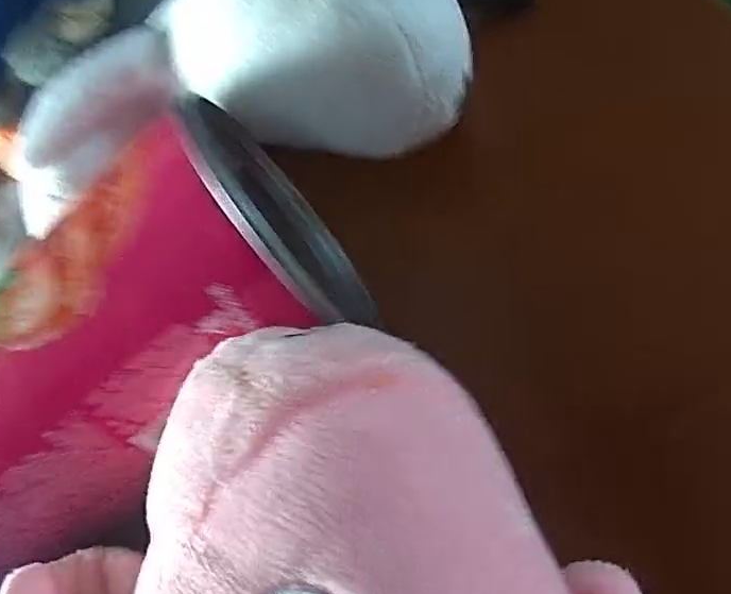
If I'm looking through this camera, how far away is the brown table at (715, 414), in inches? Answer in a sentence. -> Along the camera's viewing axis, the brown table at (715, 414) is 5.2 in out.
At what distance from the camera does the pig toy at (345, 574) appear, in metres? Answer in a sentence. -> The z-distance from the camera to the pig toy at (345, 574) is 0.078 m.
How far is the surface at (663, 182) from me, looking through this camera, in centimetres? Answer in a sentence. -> The estimated depth of the surface at (663, 182) from the camera is 14.8 cm.
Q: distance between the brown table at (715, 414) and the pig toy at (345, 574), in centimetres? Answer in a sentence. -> The brown table at (715, 414) and the pig toy at (345, 574) sit about 9.9 cm from each other.
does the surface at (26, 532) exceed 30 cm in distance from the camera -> nope
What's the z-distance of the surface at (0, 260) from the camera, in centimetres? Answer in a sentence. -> Along the camera's viewing axis, the surface at (0, 260) is 19.1 cm out.
